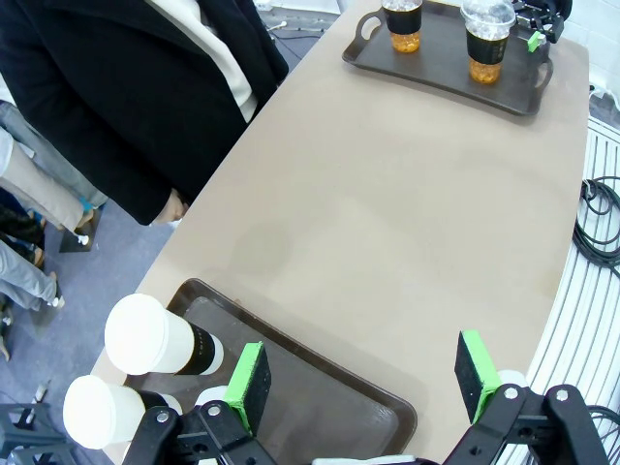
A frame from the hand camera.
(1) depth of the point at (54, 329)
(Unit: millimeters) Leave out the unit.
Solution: 1716
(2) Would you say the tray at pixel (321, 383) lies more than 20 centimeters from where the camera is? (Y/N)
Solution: Y.
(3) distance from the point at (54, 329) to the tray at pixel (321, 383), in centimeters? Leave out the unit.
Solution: 208.3
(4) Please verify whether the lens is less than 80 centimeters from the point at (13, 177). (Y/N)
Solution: N.
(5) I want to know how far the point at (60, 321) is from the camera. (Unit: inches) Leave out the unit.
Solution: 68.1
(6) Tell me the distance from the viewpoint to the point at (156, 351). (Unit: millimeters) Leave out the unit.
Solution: 324
